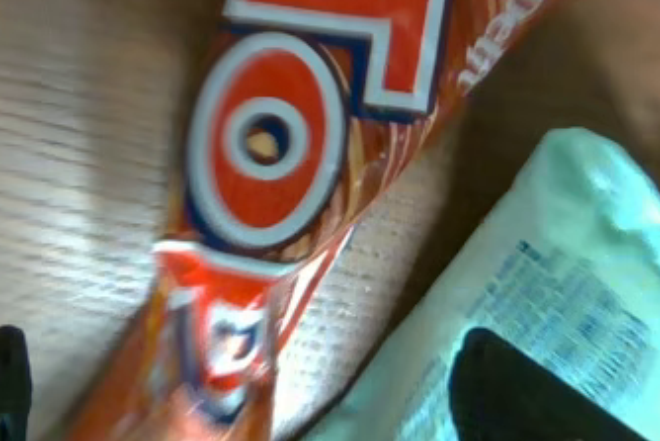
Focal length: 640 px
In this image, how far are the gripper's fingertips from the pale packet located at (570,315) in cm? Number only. 5.1
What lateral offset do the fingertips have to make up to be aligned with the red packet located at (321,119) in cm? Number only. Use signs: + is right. 1.4
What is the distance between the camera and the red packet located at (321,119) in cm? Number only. 9.6
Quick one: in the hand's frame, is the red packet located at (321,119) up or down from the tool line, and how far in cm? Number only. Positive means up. 3.2
